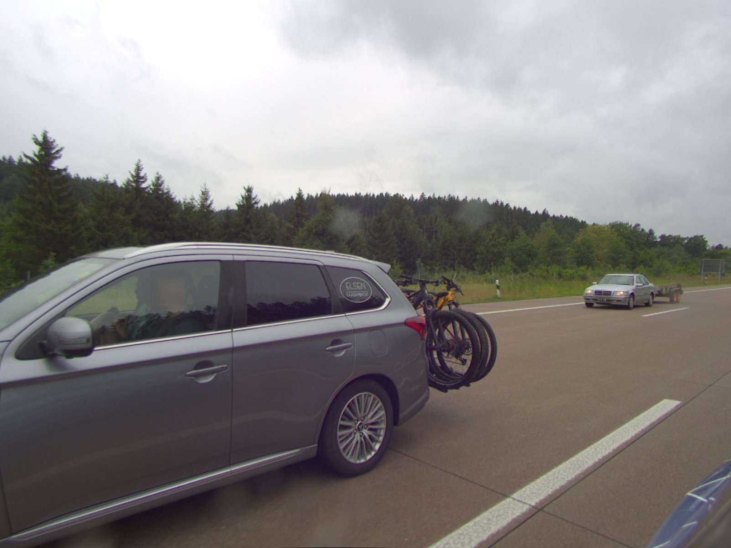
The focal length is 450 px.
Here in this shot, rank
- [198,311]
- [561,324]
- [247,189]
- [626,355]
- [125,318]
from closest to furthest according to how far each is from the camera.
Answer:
[125,318] → [198,311] → [626,355] → [561,324] → [247,189]

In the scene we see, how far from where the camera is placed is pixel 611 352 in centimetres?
866

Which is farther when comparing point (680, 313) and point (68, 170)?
point (68, 170)

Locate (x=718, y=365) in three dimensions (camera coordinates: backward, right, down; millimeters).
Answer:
(-7498, 5507, 1379)

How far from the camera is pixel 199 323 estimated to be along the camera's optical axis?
390 centimetres

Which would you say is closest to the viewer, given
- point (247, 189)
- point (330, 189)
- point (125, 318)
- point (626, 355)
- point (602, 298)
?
point (125, 318)

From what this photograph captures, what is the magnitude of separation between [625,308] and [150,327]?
19.1 meters

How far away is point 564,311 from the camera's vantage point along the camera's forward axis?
55.6 feet

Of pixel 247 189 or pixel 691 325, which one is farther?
pixel 247 189

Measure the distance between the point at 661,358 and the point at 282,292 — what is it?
24.4 ft

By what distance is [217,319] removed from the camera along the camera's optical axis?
3.71 m

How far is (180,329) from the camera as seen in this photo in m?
3.80

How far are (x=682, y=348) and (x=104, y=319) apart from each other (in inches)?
399

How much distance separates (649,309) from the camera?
59.0 ft

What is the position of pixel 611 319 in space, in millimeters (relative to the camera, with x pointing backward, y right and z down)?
(-14096, 7334, 1319)

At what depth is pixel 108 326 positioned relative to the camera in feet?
9.50

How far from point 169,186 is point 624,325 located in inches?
1946

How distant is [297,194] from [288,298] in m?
59.8

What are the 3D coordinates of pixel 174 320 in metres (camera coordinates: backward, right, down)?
(-3.86, -1.67, 0.39)

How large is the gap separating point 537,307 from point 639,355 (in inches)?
405

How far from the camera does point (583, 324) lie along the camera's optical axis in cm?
1297

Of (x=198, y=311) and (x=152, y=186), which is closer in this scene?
(x=198, y=311)

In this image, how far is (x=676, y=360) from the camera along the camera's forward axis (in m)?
8.01
